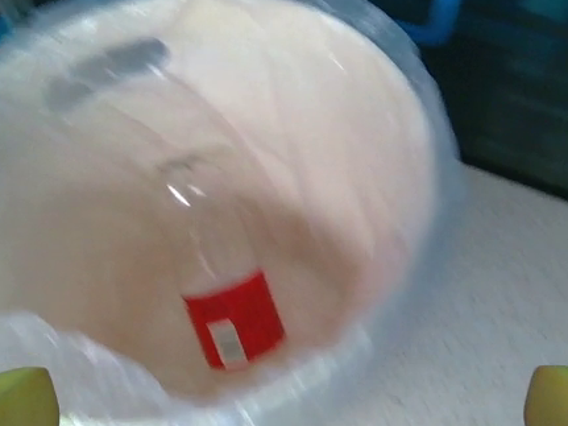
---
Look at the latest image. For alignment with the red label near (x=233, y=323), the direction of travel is left.
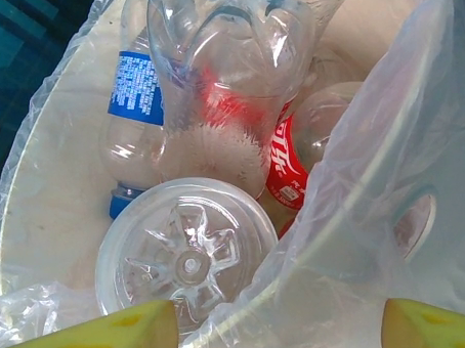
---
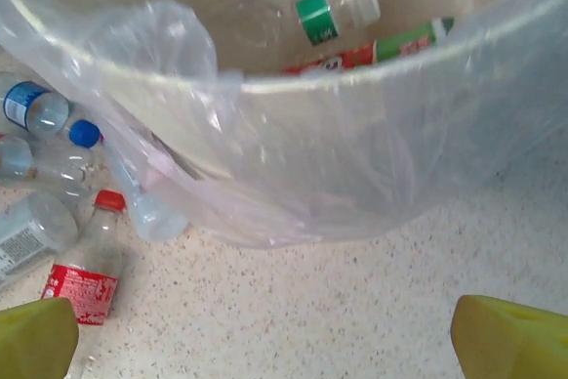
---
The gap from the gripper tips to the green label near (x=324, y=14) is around 21.8cm.
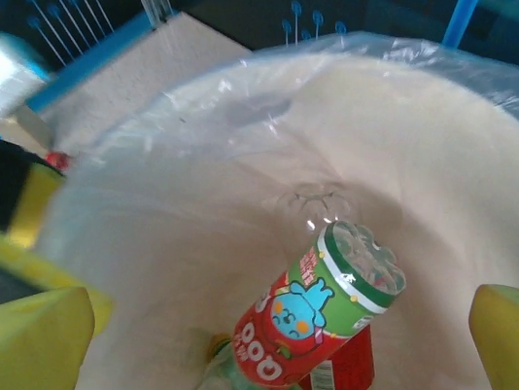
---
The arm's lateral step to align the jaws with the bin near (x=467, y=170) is 11.4cm to the right.
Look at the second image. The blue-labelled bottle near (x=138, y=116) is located 19.4cm from the end effector's fingertips.
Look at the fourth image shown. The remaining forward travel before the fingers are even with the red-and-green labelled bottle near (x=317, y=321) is 9.6cm.
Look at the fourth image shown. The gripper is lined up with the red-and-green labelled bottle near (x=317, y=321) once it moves 2.4cm to the right and 11.5cm down.
